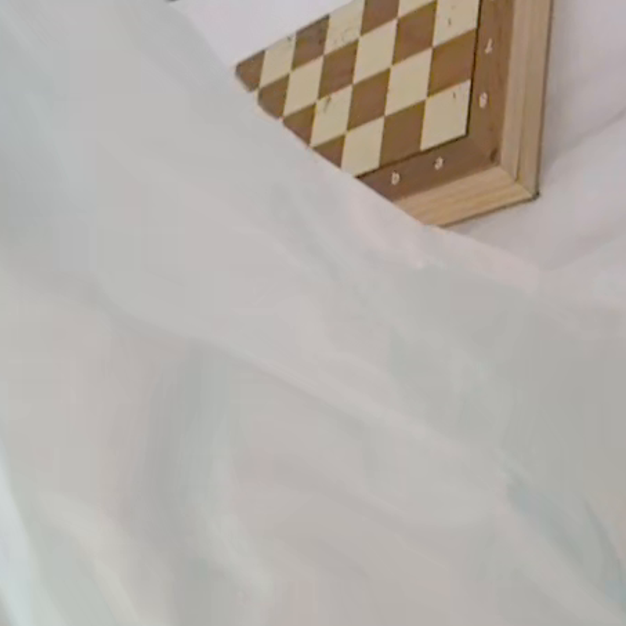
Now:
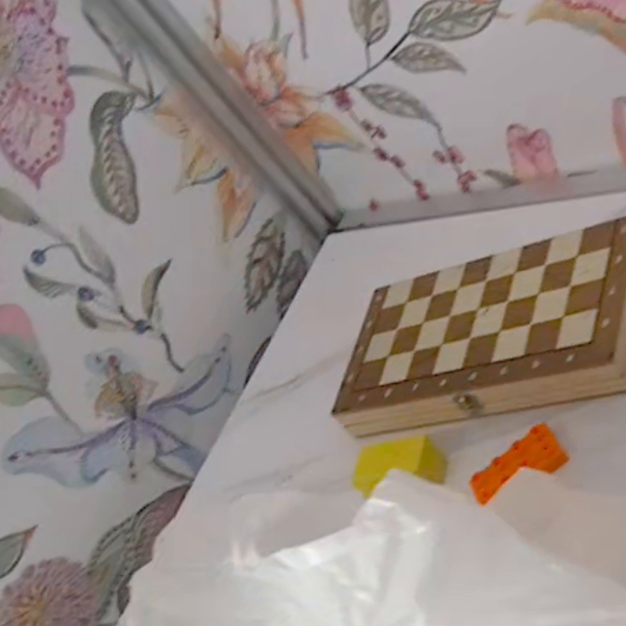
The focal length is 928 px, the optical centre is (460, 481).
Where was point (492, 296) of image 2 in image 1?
[333, 78]
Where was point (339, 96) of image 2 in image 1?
out of view
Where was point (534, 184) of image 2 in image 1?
out of view
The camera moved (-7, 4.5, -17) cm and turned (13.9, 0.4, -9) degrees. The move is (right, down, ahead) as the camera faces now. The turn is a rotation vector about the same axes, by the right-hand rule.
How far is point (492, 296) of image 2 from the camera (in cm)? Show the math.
Same point in image 1: (333, 78)
Lens distortion: small, but non-square pixels can throw off triangulation
Depth by eye ≈ 67.1 cm
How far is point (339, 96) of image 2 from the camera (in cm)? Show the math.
Same point in image 1: out of view, so can't triangulate
Depth by eye ≈ 82.6 cm
